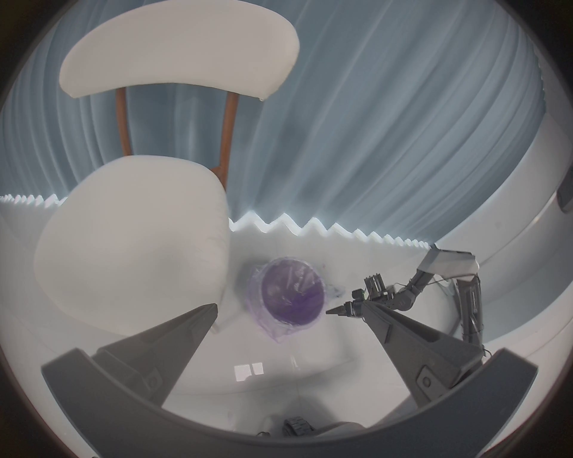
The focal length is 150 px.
the spot at pixel x=279, y=324 distance from lens = 0.372 metres
the spot at pixel x=249, y=172 distance from lens = 0.565 metres
the spot at pixel x=383, y=119 distance from lens = 0.418 metres
the spot at pixel x=362, y=355 distance from lens = 0.596 metres
the spot at pixel x=189, y=166 distance from lens = 0.317 metres
the spot at pixel x=380, y=271 distance from lens = 1.012 metres
the spot at pixel x=300, y=344 depth from viewpoint = 0.557 metres
